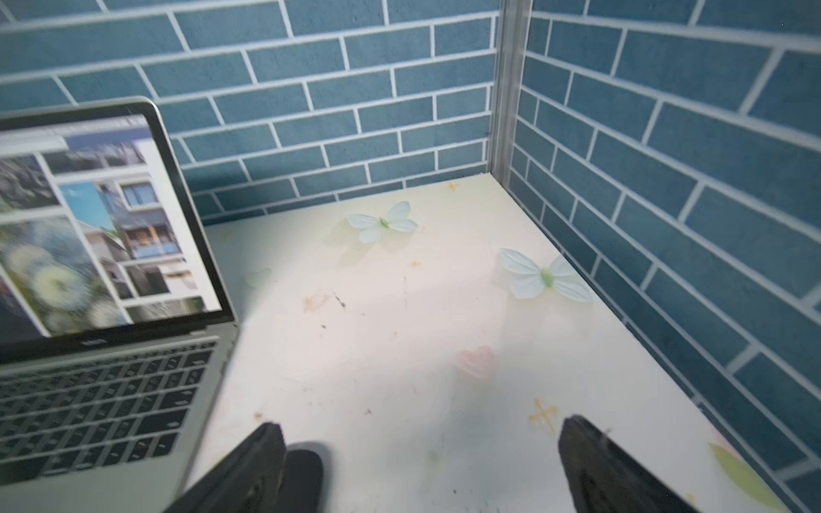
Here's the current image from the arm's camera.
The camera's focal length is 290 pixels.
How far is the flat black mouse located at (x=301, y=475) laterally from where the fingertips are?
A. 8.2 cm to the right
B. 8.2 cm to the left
B.
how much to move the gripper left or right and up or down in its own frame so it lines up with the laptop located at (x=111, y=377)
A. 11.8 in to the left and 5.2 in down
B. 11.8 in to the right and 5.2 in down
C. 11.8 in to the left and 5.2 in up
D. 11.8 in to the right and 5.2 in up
A.
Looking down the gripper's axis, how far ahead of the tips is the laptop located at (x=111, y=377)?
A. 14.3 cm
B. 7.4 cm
A.
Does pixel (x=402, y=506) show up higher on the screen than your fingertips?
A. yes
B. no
B.
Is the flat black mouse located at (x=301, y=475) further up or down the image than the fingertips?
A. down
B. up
A.
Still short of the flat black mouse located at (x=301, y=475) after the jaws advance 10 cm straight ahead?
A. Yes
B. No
B.
